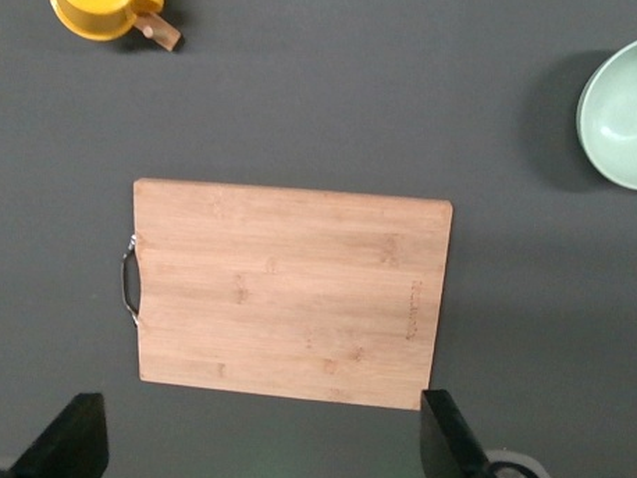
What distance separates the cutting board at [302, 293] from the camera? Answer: Maybe 57.7 cm.
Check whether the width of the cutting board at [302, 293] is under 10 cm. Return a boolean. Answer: false
